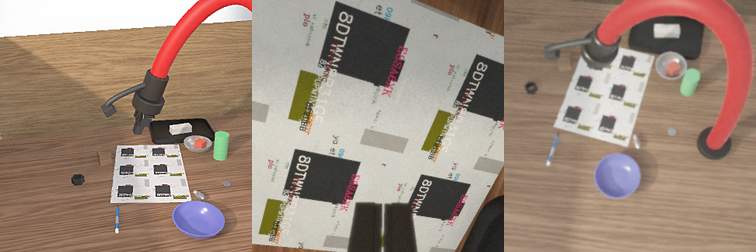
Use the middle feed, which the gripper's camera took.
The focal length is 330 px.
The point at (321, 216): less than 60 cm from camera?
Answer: Yes
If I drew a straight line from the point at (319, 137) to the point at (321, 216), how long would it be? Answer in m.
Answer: 0.071
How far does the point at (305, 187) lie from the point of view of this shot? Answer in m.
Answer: 0.246
